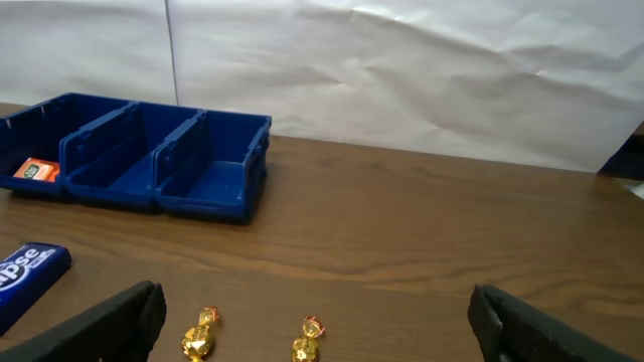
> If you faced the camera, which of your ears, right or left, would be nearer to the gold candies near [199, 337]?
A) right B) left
A
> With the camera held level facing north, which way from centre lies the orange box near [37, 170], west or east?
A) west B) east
A
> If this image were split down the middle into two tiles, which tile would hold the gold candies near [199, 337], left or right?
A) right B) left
B
